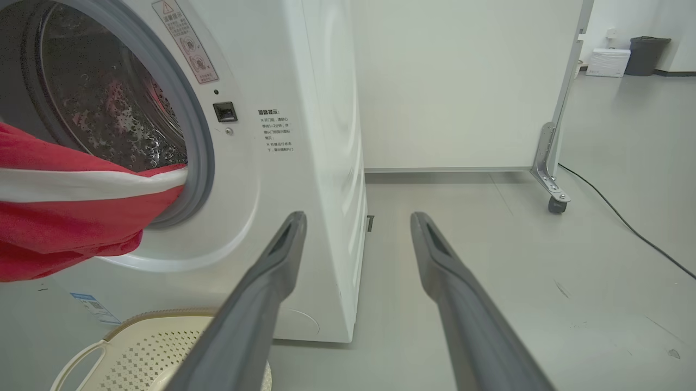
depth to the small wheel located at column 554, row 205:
766 mm
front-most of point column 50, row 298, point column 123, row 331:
Point column 123, row 331
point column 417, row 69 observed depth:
750 mm
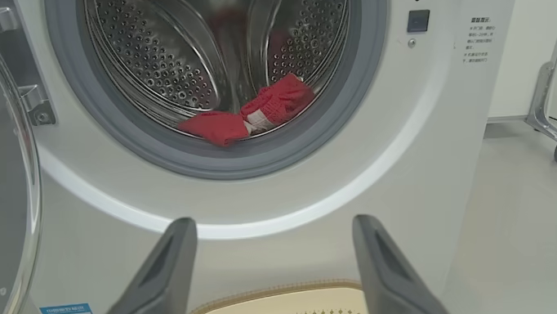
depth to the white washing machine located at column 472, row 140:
454 mm
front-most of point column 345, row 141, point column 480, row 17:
Point column 480, row 17
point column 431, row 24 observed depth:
395 mm
